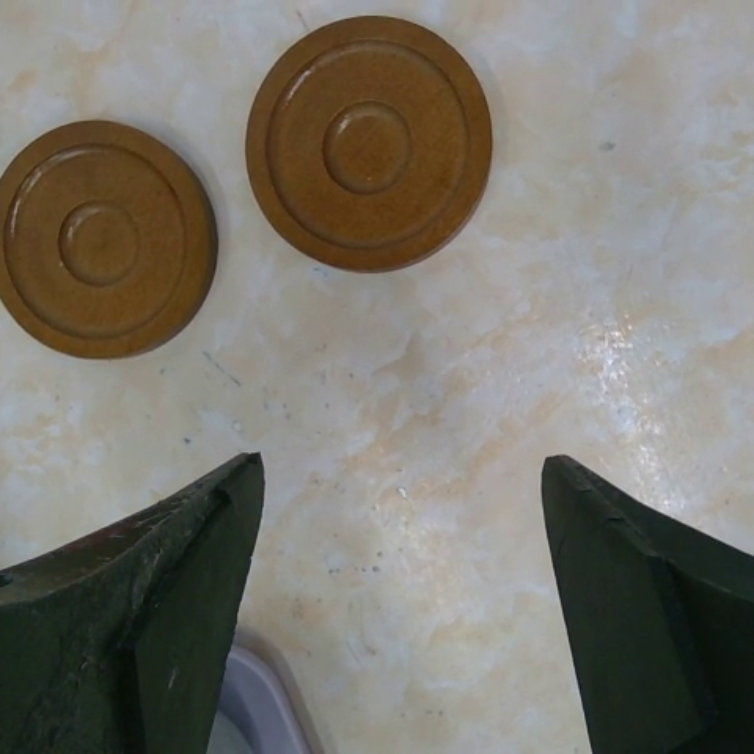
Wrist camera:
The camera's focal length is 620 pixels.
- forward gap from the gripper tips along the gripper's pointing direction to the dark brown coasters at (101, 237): 15.5 cm
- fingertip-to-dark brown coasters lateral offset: Left by 14.3 cm
